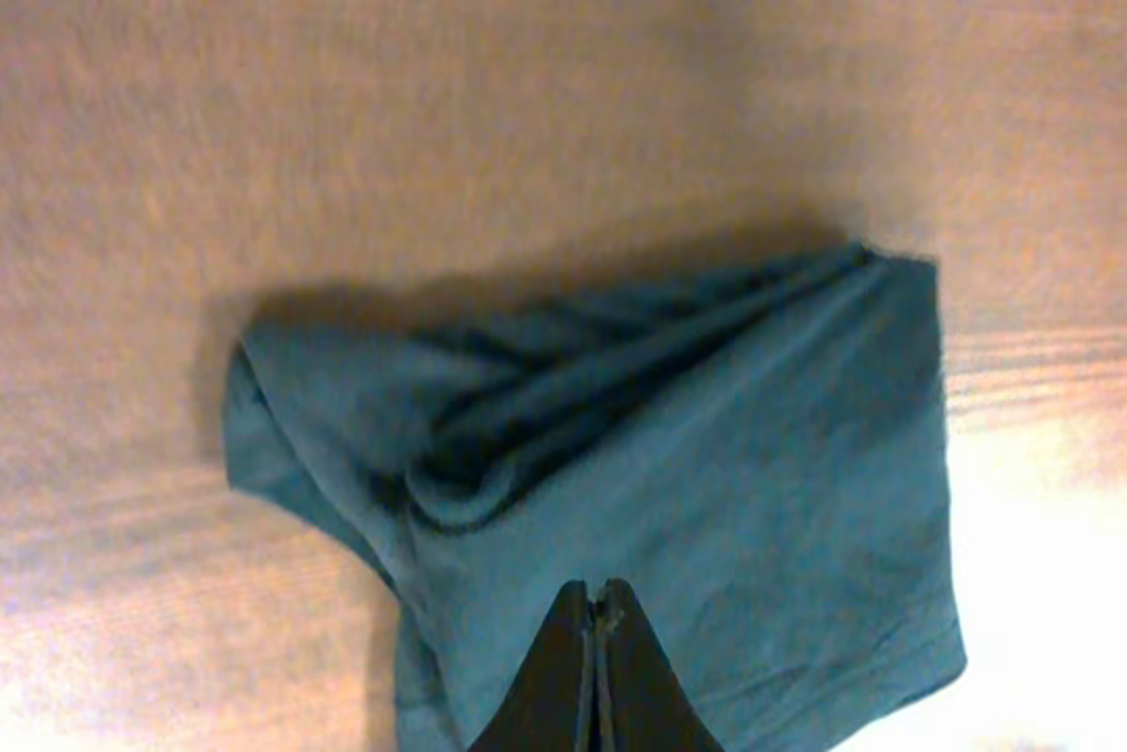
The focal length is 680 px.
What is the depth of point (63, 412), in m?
0.199
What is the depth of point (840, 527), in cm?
26.6
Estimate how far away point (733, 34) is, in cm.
26.5
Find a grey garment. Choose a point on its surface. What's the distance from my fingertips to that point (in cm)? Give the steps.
Where the fingertips would meet: pixel (596, 617), depth ≈ 9.5 cm
Grey garment: pixel (668, 435), depth ≈ 22.8 cm
Forward = object depth − fingertip depth = 22.8 − 9.5 = 13.3 cm
Right of the fingertips ≈ 2.3 cm
Down from the fingertips ≈ -1.4 cm
Distance = √(forward² + right² + down²) = √(13.3² + 2.3² + (-1.4)²) = 13.6 cm
